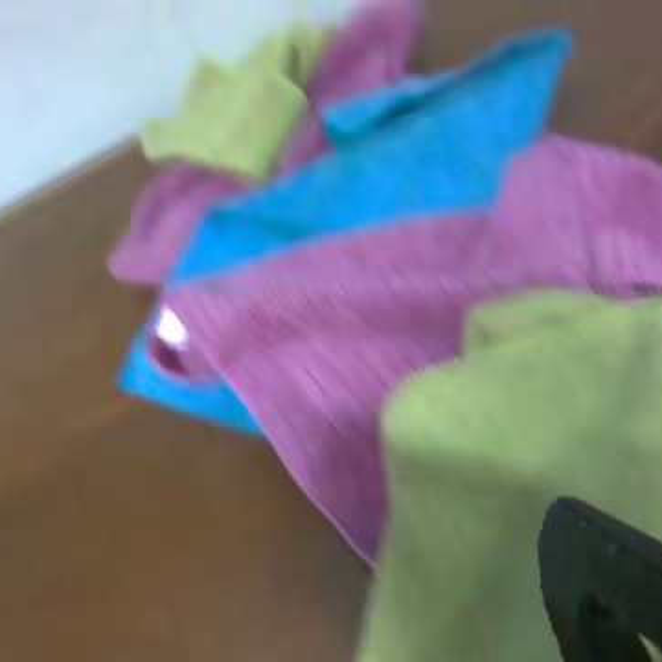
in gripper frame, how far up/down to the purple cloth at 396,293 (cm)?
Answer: down: 2.2 cm
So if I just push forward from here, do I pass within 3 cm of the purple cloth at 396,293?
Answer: no
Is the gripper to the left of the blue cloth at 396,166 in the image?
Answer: yes
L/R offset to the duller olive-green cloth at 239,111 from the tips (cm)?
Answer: left: 0.5 cm
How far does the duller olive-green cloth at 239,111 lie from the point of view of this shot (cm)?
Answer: around 42.7 cm
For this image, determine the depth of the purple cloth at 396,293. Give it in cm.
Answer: around 25.8 cm
